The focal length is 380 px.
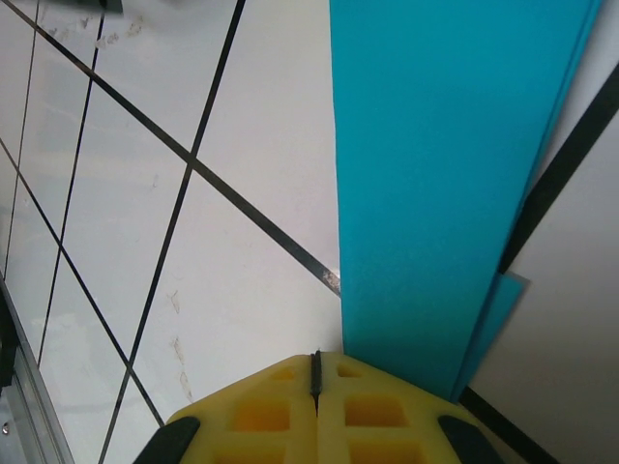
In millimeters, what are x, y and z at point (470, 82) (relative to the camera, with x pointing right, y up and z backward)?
(30, 29, -71)

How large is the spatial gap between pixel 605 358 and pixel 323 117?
75 mm

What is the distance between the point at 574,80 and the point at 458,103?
0.018 m

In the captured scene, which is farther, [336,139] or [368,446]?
[336,139]

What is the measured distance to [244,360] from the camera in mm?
119

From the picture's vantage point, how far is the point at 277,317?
0.109m

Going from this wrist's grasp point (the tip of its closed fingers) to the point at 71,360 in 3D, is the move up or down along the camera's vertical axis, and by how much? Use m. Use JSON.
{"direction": "down", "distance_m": 0.037}

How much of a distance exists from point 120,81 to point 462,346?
0.171 metres

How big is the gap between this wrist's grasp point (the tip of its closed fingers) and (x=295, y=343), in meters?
0.014

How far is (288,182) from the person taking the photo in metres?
0.104

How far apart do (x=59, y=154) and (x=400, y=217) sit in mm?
218

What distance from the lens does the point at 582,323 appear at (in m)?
0.063

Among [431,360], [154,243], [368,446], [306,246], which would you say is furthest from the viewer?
[154,243]

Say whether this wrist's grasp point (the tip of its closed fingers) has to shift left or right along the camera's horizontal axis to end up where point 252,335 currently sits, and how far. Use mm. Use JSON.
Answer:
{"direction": "left", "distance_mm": 19}

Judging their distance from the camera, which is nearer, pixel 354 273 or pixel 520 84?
pixel 520 84

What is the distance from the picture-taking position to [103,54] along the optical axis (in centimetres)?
17.7

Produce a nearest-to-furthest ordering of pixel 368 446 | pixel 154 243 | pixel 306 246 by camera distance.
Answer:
pixel 368 446
pixel 306 246
pixel 154 243

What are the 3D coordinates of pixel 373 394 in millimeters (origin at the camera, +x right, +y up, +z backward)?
(12, -30, -71)

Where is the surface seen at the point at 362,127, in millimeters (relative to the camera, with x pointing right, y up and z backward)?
(12, 25, -88)

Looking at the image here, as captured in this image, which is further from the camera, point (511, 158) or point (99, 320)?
point (99, 320)

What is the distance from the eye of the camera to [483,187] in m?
0.071

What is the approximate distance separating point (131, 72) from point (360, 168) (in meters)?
0.125

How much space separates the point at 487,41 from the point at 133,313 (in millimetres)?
161

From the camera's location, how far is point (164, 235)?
147 mm

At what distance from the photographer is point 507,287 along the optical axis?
0.069 metres

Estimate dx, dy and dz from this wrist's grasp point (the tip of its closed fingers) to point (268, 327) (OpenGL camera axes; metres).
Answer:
(-0.014, 0.008, -0.018)

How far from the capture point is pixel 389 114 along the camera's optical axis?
83mm
